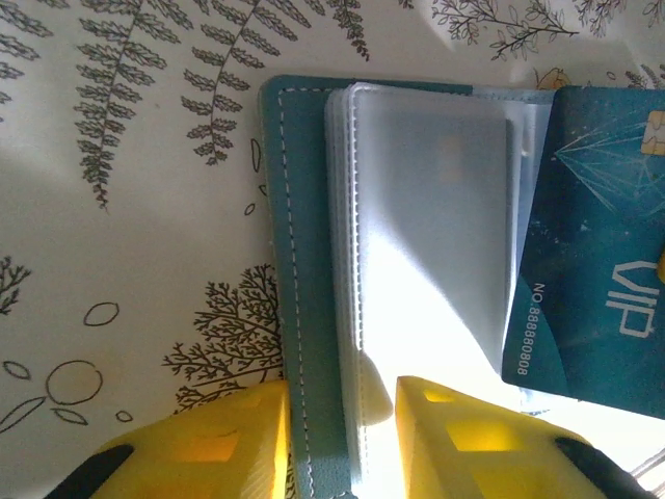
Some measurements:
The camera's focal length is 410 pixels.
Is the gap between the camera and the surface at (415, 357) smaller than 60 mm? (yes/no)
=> No.
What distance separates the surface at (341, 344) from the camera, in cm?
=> The depth is 9.3 cm.
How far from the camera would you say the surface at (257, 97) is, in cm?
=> Roughly 8.7 cm from the viewpoint.
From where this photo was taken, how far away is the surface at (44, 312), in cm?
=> 7.4 cm.
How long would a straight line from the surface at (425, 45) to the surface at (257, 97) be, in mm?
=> Roughly 49 mm in a straight line.
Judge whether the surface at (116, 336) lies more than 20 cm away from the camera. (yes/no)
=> No.
